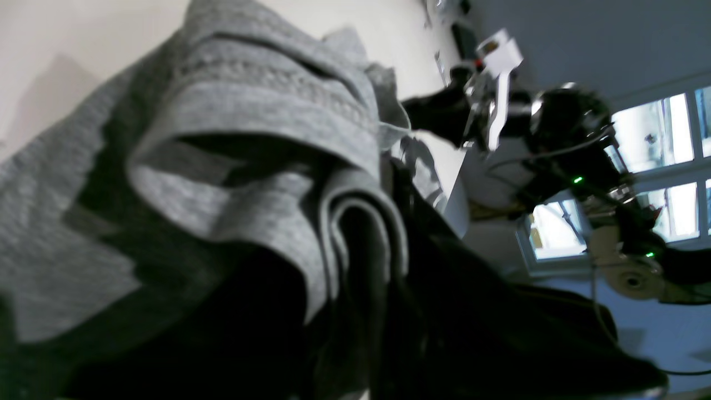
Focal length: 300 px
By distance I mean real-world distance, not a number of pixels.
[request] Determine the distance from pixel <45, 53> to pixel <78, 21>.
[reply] ~1.0 inches.
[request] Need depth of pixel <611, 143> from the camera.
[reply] ~15.3 inches.
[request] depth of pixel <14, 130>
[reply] ~4.8 inches.
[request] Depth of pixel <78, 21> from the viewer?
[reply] ~5.9 inches.
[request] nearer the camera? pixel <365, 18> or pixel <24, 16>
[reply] Pixel <24, 16>.
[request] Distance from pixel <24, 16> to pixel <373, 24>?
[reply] ~15.8 inches.
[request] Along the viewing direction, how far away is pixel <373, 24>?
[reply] ~17.6 inches.
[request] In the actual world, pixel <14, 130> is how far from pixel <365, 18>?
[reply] ~16.2 inches.
